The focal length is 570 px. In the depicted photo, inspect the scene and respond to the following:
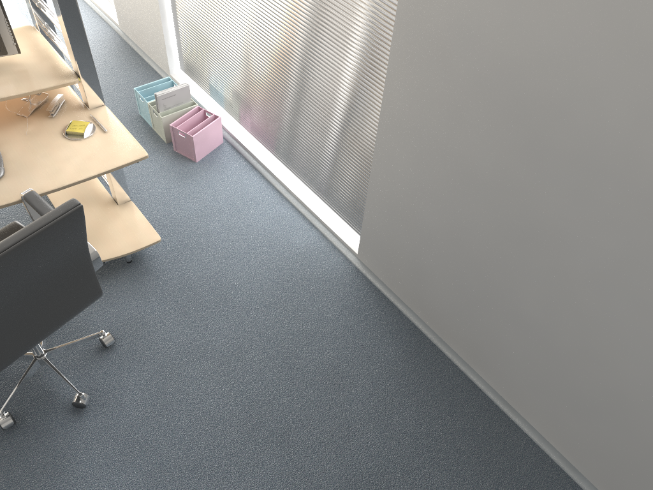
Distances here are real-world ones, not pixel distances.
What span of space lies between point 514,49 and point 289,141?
165 cm

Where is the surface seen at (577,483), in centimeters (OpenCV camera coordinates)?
(101, 96, 228)

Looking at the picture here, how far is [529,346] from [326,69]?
1.47 meters

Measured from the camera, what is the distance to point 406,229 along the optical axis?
249 centimetres

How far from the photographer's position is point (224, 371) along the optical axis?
2.51 meters

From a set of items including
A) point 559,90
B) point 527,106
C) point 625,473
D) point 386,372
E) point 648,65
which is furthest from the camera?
point 386,372

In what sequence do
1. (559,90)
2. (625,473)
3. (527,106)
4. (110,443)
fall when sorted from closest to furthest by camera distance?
(559,90), (527,106), (625,473), (110,443)

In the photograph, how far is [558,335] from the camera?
6.66 feet

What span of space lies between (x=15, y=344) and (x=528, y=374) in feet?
6.22

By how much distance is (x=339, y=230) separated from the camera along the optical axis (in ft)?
9.97

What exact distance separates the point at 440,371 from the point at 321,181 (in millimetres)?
1164

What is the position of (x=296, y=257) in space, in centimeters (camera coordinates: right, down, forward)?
(-16, 7, 297)

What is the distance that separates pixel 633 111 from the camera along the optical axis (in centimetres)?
146

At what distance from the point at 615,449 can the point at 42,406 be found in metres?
2.25

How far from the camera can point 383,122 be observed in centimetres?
229

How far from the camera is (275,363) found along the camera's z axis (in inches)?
100

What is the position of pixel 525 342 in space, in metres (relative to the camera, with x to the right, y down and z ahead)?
(0.77, 0.38, 2.19)

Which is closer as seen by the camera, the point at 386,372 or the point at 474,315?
the point at 474,315

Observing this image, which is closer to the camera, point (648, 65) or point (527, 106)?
point (648, 65)

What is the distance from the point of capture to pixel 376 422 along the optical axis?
7.85 ft

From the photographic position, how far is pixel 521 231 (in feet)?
6.40

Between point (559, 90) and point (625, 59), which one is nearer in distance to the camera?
point (625, 59)

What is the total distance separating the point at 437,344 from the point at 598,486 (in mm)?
847
